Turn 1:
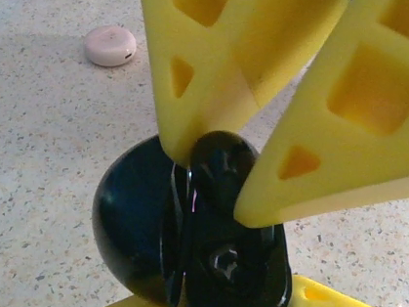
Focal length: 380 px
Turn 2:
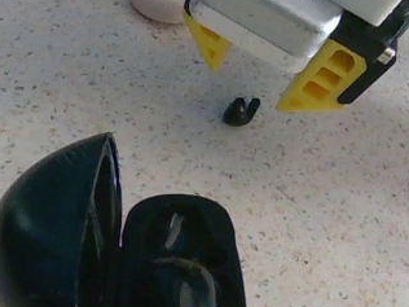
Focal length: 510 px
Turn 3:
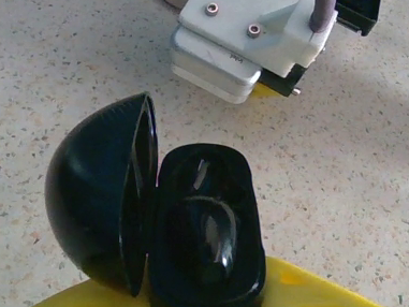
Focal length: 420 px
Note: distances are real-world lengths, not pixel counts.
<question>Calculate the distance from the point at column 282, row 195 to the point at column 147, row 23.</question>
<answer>6.2 in.</answer>
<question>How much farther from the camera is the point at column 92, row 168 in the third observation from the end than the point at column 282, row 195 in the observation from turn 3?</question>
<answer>1.5 in.</answer>
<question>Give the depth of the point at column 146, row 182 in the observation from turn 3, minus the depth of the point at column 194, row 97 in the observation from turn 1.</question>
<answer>0.8 in.</answer>
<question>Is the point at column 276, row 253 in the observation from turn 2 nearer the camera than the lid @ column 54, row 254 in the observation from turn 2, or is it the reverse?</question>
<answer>The lid @ column 54, row 254 in the observation from turn 2.</answer>
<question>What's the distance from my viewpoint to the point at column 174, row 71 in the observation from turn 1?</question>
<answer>2.6 in.</answer>
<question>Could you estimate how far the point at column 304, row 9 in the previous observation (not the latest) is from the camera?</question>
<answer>5.5 in.</answer>
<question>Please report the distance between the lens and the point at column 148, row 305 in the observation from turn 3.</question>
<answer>2.7 in.</answer>
